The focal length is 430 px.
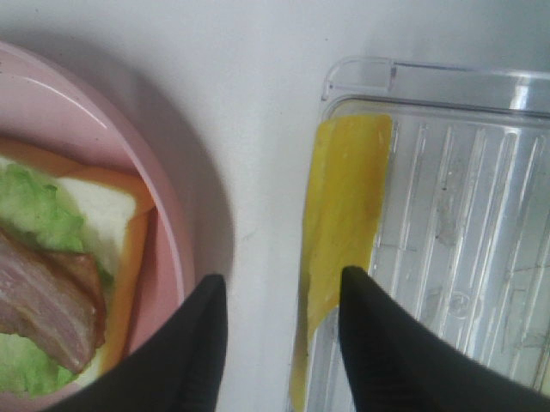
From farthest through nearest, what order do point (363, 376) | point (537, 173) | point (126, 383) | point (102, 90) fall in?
point (102, 90) → point (537, 173) → point (363, 376) → point (126, 383)

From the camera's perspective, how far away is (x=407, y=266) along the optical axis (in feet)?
0.626

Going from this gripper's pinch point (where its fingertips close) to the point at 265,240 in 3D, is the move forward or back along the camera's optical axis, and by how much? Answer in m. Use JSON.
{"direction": "forward", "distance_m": 0.081}

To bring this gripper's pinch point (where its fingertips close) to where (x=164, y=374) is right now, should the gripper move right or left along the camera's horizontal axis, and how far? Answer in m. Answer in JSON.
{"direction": "left", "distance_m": 0.019}

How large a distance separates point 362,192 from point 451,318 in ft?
0.251

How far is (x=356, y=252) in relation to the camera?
177 millimetres

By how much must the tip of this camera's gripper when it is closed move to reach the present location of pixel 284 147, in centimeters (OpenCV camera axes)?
(0.4, -5.0, 6.9)

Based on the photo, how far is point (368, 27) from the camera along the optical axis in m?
0.172

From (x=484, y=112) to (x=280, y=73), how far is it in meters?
0.083

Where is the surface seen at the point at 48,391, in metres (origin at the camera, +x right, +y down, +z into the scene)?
(-0.106, 0.095, 0.203)

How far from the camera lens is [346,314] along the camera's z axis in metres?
0.107

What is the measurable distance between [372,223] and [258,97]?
0.241 ft

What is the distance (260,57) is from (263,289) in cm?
10.7

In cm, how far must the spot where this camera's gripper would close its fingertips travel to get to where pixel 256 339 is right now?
10.4

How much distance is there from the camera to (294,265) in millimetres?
202

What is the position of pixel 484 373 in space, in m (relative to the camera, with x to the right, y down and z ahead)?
(0.032, 0.028, 0.067)

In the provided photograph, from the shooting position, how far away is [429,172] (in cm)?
18.0

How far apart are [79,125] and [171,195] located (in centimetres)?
5.6

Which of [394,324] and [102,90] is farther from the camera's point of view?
[102,90]

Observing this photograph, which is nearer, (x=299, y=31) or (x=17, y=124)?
(x=299, y=31)

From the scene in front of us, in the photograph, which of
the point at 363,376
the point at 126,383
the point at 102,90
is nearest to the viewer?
the point at 126,383

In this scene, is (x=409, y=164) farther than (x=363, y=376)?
Yes

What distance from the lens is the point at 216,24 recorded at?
7.14 inches

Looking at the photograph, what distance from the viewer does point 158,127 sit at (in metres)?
0.198

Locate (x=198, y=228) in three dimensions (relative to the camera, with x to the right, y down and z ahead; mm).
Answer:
(-37, 18, 206)

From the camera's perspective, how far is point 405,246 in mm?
189
